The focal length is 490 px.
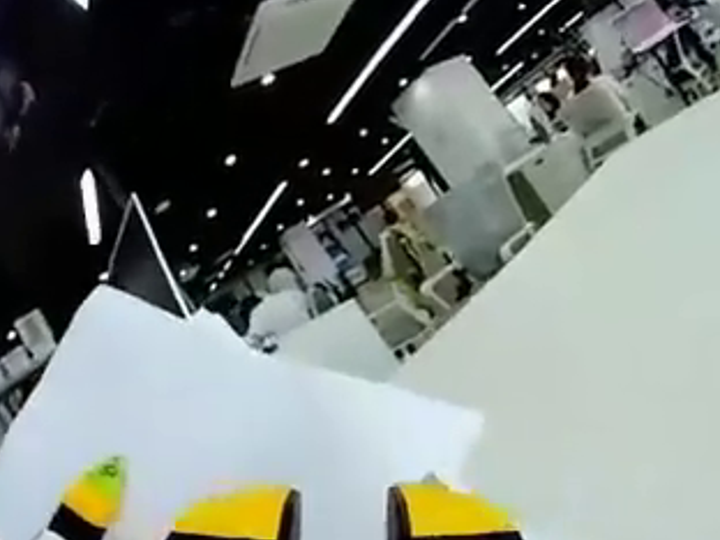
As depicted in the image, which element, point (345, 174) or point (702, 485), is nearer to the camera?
point (702, 485)

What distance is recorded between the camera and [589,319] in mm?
339

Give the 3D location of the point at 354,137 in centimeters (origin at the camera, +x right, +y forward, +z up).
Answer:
(-5.6, 506.4, 141.4)

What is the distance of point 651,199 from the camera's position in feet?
1.602

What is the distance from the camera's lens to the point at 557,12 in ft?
15.071

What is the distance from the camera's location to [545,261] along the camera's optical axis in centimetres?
57.8

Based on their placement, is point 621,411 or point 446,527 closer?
point 446,527

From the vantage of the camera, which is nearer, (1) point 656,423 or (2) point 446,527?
(2) point 446,527

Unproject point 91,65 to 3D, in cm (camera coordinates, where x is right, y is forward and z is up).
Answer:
(-37.8, 57.1, 29.1)

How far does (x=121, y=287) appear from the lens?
31.91 inches

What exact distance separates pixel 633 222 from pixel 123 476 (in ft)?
1.695

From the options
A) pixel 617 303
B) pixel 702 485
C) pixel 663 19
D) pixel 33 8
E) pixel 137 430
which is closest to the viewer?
pixel 702 485

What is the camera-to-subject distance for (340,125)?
5.063 metres

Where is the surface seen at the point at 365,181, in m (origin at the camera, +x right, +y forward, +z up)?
(0.063, 5.054, 0.931)

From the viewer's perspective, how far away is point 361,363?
6.883 ft

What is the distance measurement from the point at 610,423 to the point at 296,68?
4530 millimetres

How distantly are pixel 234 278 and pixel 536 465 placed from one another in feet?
15.883

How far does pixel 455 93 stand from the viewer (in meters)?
5.284

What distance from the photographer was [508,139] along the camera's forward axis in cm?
516.7

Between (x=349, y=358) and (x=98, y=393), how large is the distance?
6.022 feet

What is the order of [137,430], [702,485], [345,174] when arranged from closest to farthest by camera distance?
[702,485] < [137,430] < [345,174]

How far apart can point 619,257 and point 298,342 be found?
180.0cm

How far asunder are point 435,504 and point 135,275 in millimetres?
741
